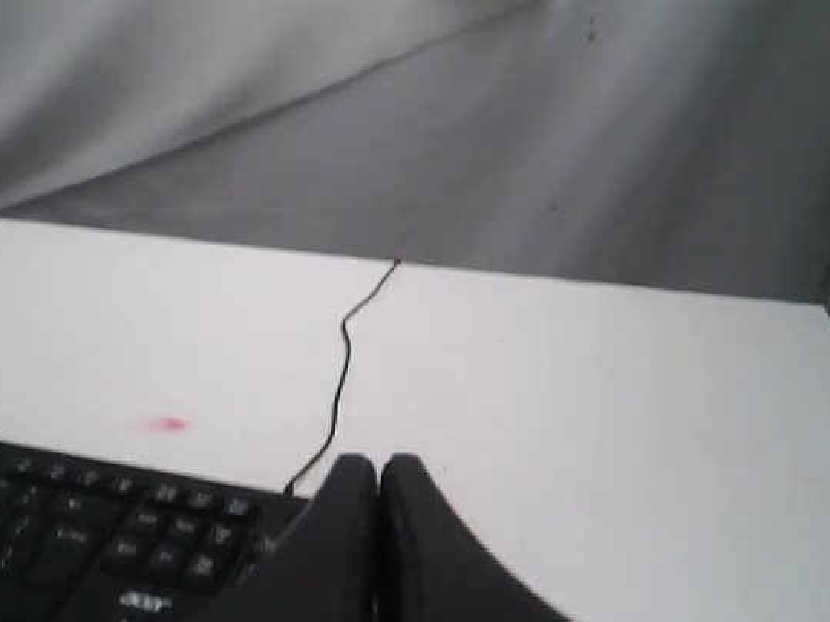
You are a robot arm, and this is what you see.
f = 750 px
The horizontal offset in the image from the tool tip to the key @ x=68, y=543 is 135 mm to the left.
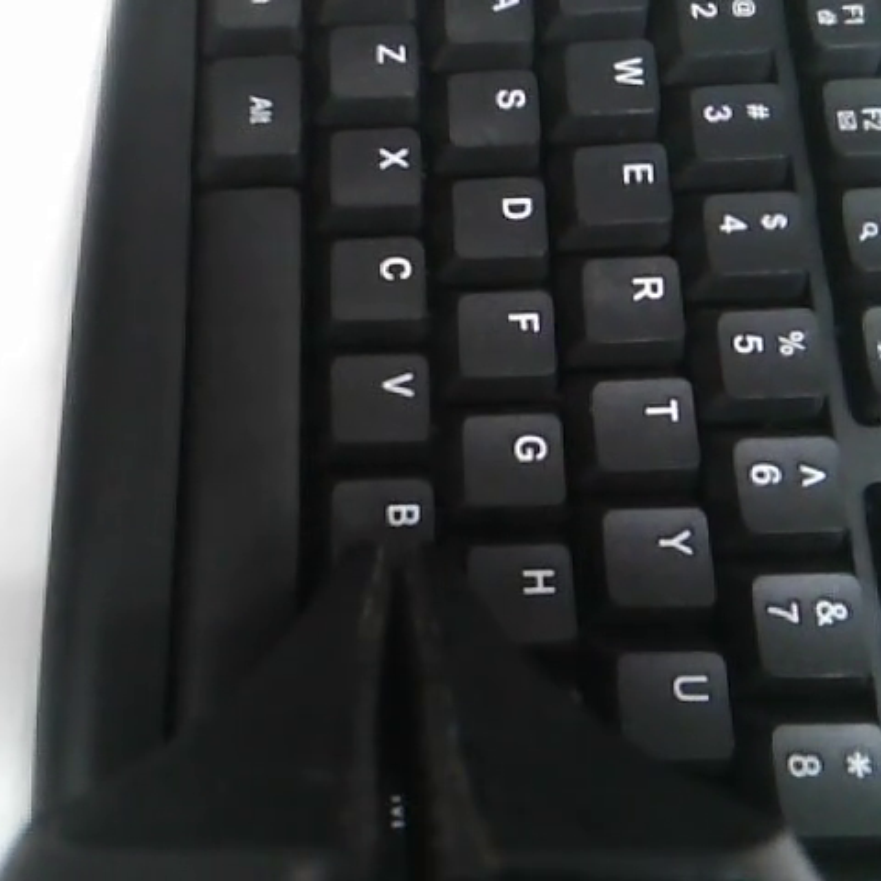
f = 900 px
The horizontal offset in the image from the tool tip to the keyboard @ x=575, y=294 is 28 mm to the right.
